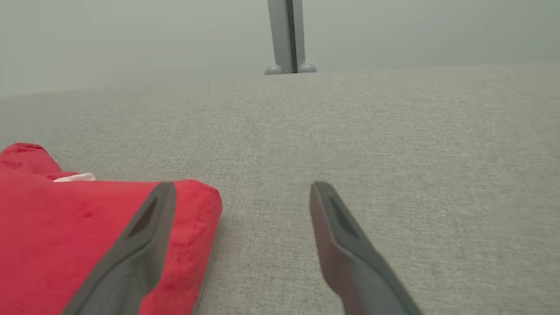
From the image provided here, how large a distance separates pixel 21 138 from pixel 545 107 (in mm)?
527

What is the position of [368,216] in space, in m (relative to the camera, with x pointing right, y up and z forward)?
(0.053, -0.037, 0.216)

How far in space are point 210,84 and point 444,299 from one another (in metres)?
0.350

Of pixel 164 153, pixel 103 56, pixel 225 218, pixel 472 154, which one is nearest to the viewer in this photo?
pixel 225 218

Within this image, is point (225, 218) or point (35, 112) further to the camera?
point (35, 112)

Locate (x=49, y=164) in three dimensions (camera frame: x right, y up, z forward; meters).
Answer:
(-0.185, -0.005, 0.243)

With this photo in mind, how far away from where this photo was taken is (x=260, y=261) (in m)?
0.196

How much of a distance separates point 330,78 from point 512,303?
0.290 m

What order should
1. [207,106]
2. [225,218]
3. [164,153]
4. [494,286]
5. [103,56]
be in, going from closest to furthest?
[494,286], [225,218], [164,153], [207,106], [103,56]

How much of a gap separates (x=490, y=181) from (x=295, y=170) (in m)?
0.127

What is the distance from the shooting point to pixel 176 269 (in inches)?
6.23

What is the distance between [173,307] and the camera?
0.154 m

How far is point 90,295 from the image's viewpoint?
6.1cm

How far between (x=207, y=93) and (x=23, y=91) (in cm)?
86.9

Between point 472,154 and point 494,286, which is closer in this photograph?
point 494,286

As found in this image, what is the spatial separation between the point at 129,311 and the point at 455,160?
24.4 cm

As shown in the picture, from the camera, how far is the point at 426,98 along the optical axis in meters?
0.334

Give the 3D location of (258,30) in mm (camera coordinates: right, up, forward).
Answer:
(-51, 273, 715)

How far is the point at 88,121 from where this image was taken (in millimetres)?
365

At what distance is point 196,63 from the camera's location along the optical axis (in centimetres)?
78.0

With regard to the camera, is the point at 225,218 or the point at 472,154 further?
the point at 472,154

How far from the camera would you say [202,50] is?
0.760 meters

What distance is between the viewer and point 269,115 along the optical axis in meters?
0.329
